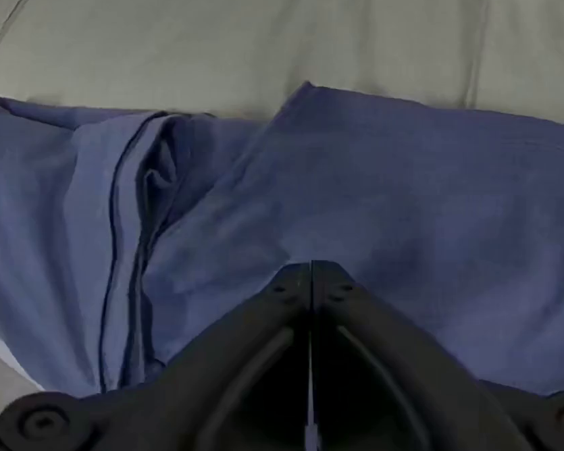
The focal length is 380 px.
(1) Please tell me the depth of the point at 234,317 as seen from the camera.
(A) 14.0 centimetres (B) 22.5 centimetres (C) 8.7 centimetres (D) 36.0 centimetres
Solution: (C) 8.7 centimetres
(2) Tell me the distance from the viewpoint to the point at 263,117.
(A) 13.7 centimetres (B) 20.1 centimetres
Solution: (B) 20.1 centimetres
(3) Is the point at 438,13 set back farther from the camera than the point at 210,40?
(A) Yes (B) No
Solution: (B) No
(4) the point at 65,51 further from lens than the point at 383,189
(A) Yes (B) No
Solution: (A) Yes
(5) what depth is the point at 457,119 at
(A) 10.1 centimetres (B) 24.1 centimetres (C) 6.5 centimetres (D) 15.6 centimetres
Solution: (D) 15.6 centimetres
